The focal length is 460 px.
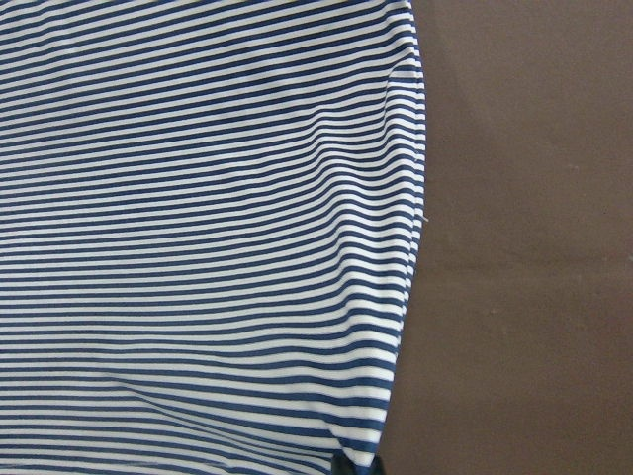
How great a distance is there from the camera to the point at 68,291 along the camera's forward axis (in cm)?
27.8

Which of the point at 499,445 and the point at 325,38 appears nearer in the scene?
the point at 499,445

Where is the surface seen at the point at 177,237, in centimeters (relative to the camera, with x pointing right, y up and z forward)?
(-8.3, -0.1, 27.0)

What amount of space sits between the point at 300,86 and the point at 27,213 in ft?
0.653

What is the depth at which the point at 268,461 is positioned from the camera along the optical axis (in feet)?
0.680

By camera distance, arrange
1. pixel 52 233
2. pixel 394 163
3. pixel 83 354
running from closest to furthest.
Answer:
pixel 394 163 < pixel 83 354 < pixel 52 233

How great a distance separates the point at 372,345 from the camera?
0.189 metres

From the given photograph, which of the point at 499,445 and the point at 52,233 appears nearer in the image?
the point at 499,445

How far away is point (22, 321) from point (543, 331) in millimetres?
299

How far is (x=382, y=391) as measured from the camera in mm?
179

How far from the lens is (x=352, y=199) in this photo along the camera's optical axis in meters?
0.232

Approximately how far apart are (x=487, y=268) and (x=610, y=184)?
0.077 metres

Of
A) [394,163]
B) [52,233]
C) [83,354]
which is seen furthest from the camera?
[52,233]

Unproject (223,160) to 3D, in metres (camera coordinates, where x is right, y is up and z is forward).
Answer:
(-0.058, 0.046, 0.280)

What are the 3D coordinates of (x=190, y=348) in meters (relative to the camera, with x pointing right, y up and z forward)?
(-0.067, -0.060, 0.242)

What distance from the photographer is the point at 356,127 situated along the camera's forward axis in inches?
10.02

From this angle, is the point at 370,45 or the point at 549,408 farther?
the point at 370,45

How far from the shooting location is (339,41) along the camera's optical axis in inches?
10.49

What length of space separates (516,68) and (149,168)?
0.221 meters

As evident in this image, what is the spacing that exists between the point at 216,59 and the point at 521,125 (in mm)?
183

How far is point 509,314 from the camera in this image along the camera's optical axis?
24.3 centimetres

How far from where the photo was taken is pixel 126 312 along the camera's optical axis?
264mm

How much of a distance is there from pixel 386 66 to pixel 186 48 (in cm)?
12.8
